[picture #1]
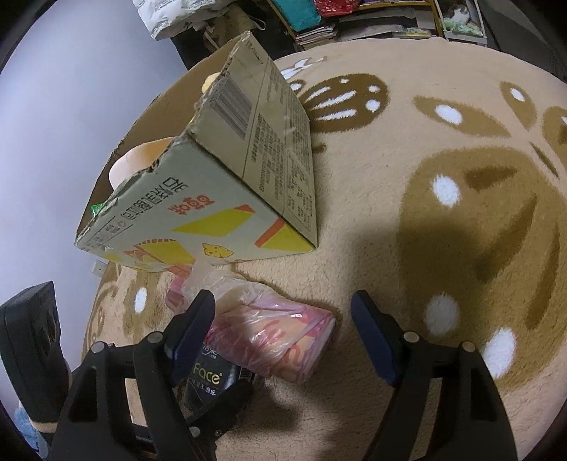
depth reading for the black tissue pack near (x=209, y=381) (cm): 11.4
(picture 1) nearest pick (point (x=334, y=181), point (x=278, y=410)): point (x=278, y=410)
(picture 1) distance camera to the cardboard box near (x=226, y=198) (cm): 8.8
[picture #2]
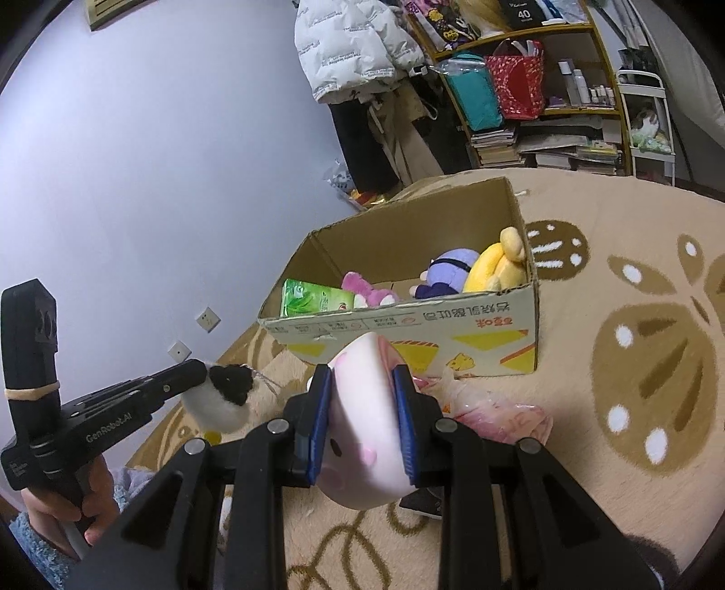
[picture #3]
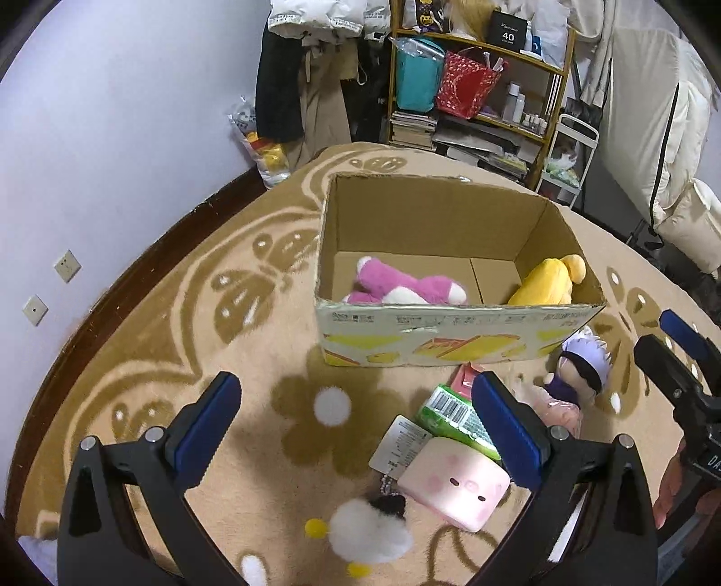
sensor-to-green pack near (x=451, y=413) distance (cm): 17.8
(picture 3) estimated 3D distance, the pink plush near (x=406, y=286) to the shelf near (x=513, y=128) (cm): 106.1
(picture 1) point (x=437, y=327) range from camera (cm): 8.6
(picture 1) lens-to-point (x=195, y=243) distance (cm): 13.5
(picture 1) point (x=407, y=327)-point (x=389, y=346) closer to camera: point (x=389, y=346)
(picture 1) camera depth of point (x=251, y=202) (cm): 9.1
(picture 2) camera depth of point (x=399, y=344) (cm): 21.6
